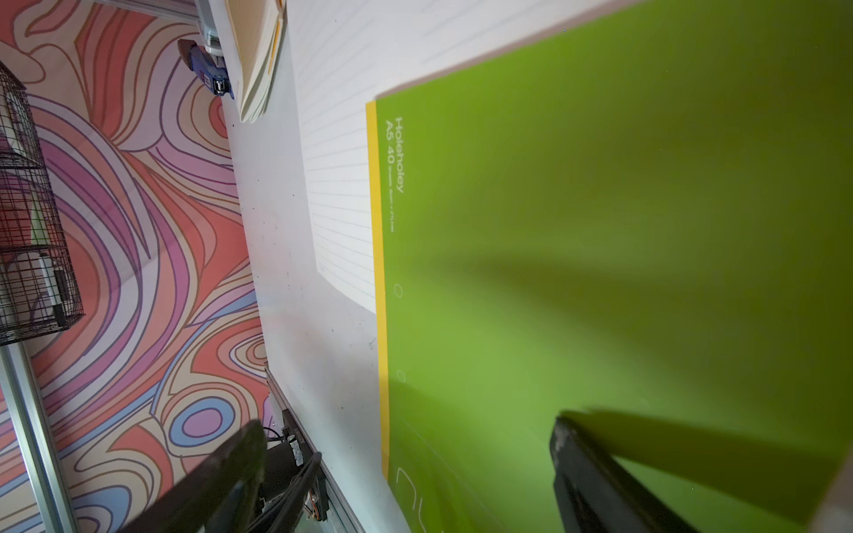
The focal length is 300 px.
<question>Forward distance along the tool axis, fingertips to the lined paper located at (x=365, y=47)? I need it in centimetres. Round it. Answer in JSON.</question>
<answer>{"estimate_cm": 12}</answer>
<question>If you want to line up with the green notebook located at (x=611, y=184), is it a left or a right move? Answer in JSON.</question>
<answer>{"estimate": "right"}</answer>
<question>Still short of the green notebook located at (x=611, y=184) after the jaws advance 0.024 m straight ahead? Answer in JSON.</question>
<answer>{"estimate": false}</answer>
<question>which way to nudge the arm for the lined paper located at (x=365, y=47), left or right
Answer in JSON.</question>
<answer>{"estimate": "left"}</answer>
